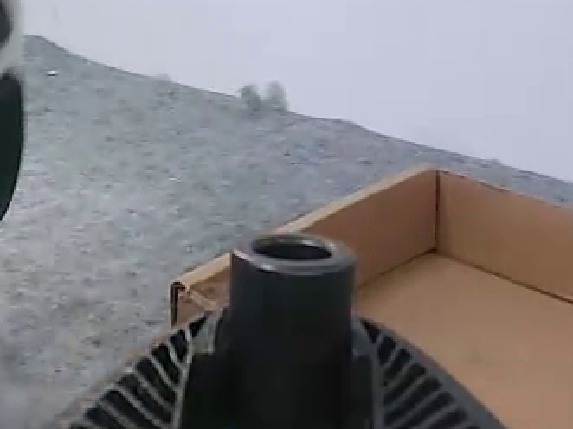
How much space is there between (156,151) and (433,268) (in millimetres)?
202

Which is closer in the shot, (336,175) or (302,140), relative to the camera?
(336,175)

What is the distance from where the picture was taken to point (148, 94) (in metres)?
0.574

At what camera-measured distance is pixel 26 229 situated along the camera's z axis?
0.373 meters

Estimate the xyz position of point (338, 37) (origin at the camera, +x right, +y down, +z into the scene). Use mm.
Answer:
(33, -115, 497)

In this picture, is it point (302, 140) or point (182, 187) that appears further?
point (302, 140)

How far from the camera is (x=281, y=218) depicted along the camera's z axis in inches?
15.25

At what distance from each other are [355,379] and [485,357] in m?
0.183

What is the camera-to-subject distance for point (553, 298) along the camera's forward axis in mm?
319

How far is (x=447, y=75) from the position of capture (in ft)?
1.512

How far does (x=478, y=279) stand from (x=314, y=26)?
24.0 centimetres

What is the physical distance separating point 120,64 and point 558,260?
423 millimetres

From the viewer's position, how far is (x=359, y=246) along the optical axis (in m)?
0.309

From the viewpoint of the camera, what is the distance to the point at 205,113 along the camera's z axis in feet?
1.765

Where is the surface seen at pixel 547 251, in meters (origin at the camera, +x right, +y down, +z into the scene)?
(0.107, 0.015, 0.314)

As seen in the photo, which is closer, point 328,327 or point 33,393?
point 328,327

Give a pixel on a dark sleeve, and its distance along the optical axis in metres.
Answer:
(286, 403), 0.112 metres

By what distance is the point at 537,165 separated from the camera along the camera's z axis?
448 mm
